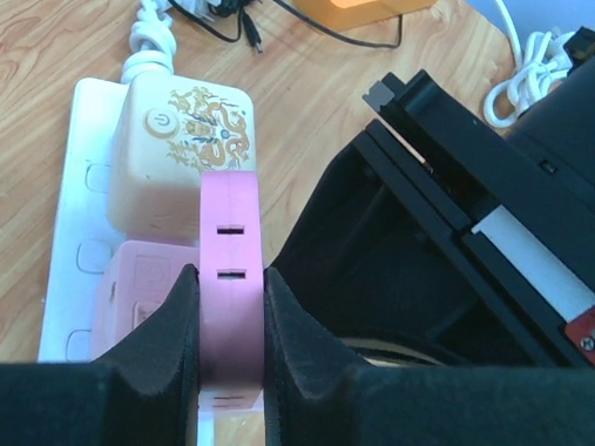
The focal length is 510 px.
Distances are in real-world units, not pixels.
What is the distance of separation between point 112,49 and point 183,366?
287 mm

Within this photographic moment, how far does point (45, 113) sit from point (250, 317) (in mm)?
217

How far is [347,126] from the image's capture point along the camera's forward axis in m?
0.381

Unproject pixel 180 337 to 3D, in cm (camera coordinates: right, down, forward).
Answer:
(-2.1, 2.1, 9.0)

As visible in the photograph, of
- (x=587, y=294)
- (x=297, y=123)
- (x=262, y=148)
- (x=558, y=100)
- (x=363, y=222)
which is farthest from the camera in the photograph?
(x=297, y=123)

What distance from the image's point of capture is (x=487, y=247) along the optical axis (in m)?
0.116

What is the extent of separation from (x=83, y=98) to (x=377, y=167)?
0.182 meters

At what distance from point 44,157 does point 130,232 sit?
0.279 feet

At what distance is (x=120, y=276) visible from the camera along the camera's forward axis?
174 mm

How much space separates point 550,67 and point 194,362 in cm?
51.1

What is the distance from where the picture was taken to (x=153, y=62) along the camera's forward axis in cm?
28.6

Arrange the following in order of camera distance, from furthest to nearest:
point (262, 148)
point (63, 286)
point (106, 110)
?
point (262, 148)
point (106, 110)
point (63, 286)

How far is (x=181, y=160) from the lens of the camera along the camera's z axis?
20.2 centimetres

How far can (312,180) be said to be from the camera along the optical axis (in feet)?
1.137

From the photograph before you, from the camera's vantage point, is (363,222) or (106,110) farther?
(106,110)

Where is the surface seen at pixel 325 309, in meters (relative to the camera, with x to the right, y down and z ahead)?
(0.008, 0.026, 0.155)

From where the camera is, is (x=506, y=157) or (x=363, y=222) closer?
(x=506, y=157)

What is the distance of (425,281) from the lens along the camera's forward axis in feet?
0.442

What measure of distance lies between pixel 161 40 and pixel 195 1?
55 mm

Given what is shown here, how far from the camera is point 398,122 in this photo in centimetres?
14.1

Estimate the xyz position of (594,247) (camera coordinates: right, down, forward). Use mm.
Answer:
(53, 4, 98)

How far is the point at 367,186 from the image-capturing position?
0.525 ft

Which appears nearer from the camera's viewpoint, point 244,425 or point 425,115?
point 425,115
